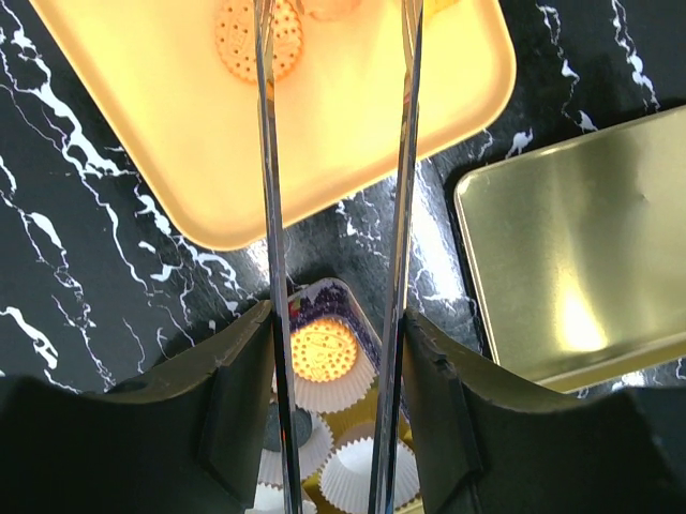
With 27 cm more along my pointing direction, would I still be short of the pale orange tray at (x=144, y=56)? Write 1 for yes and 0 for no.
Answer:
0
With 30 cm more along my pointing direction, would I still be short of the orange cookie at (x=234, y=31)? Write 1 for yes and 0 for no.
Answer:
0
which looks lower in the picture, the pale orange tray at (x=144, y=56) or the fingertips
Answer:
the fingertips
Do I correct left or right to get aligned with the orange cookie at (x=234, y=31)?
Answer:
left
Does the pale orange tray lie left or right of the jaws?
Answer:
left
